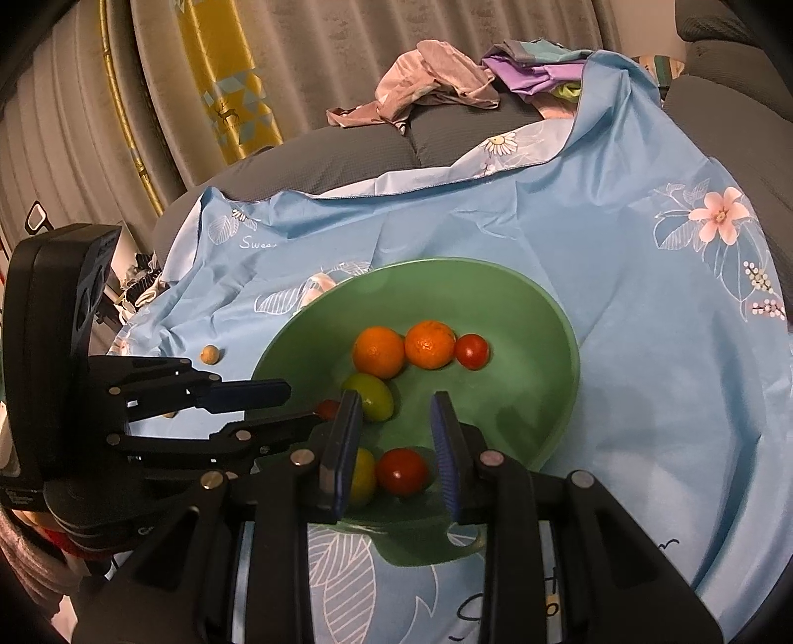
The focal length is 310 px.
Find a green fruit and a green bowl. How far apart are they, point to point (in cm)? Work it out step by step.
Green fruit: pixel (375, 397), depth ~ 21.8 cm
Green bowl: pixel (519, 399), depth ~ 20.4 cm
Gap across the image ~ 10.4 cm
Depth gap = 21.8 - 20.4 = 1.4 cm
Distance = sqrt(gap across the image**2 + depth gap**2) = sqrt(10.4**2 + 1.4**2) = 10.5 cm
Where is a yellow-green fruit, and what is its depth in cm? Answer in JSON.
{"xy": [365, 481], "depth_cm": 16.7}
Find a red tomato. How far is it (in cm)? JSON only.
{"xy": [403, 475], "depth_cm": 16.7}
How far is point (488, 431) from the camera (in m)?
0.198
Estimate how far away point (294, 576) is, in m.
0.040
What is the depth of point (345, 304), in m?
0.255
